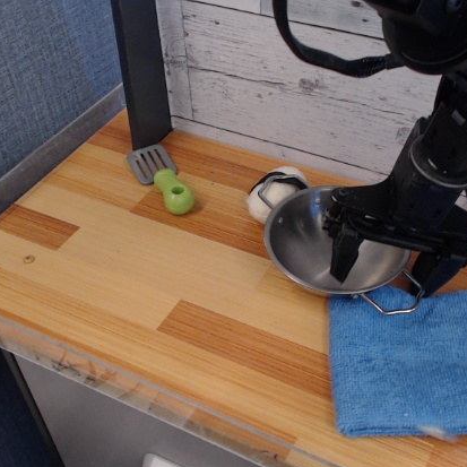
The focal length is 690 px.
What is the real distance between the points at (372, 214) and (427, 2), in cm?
18.4
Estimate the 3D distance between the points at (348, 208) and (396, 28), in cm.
15.9
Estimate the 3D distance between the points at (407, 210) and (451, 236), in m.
0.049
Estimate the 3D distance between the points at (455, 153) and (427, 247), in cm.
8.5
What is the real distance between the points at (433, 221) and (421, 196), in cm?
2.2
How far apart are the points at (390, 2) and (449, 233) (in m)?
0.198
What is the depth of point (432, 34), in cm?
24.7
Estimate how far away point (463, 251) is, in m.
0.422
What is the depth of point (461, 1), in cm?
24.5
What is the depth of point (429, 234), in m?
0.430
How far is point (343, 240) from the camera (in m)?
0.418
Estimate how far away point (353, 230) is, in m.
0.414
